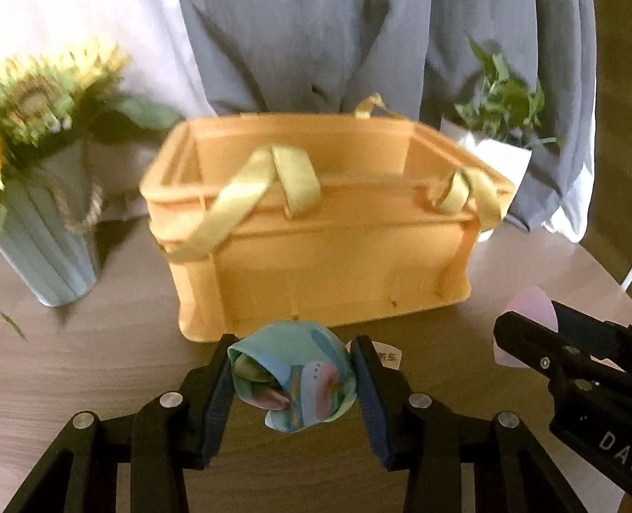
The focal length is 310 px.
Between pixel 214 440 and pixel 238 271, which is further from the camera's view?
pixel 238 271

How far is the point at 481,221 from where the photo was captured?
0.220 metres

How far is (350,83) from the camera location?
38.8cm

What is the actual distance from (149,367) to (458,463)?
0.245 metres

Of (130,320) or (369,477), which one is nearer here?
(369,477)

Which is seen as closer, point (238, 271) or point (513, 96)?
point (238, 271)

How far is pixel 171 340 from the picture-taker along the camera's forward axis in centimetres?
24.4

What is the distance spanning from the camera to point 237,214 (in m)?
0.168

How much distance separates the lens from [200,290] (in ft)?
0.707

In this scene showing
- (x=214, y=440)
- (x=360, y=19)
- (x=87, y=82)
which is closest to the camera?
(x=214, y=440)

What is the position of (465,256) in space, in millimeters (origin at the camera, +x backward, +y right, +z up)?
(-264, 139, 0)

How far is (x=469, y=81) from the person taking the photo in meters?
0.404

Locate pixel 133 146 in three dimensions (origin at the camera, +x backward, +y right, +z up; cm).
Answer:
(-33.1, -23.5, 14.6)

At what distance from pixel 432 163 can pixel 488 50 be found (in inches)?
9.83

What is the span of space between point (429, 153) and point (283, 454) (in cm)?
33.0

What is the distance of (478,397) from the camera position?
221 millimetres

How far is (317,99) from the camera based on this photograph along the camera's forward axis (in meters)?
0.401

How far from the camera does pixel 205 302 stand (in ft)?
0.733

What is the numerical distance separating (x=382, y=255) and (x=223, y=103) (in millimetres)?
340

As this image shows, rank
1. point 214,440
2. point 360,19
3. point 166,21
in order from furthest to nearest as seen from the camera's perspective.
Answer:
point 360,19 > point 166,21 > point 214,440

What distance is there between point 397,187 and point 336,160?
0.178 metres

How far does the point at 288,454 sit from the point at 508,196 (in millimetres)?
267

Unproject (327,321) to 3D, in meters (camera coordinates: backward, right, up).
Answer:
(-0.261, 0.010, -0.056)
